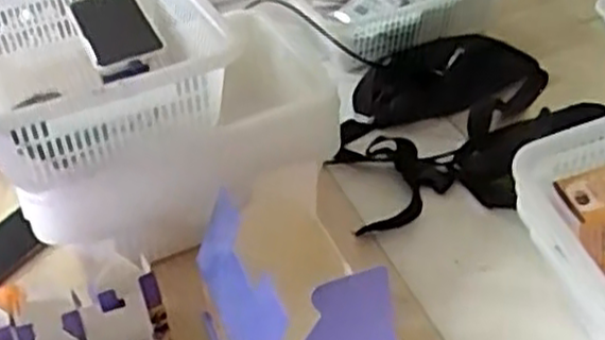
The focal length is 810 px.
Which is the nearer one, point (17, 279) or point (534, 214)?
point (534, 214)

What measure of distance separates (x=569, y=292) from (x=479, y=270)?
13.6 centimetres

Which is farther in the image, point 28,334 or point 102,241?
point 102,241

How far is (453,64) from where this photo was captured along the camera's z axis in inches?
44.06

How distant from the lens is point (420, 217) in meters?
0.99

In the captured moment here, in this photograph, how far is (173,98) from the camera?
2.532 ft

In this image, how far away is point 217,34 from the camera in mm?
794

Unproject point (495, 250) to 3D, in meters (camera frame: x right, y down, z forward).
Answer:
(0.216, 0.090, 0.896)

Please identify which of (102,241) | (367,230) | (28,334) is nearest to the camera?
(28,334)

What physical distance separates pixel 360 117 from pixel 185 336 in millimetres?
420

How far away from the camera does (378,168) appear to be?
3.482 feet

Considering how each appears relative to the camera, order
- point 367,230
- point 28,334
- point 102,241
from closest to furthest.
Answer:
point 28,334, point 102,241, point 367,230

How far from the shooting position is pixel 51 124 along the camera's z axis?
2.379ft

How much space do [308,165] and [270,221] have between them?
0.08 metres

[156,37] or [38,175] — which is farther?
[156,37]

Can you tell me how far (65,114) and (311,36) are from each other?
0.54 metres

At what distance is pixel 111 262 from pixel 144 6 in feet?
0.96

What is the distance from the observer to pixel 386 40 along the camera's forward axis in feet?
4.05

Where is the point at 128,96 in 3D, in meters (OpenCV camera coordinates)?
(-0.153, -0.065, 0.726)

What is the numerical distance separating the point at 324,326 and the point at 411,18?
0.69 m

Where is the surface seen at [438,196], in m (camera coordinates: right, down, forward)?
(0.172, 0.033, 1.012)

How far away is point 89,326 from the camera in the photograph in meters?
0.78

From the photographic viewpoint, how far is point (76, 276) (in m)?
0.88
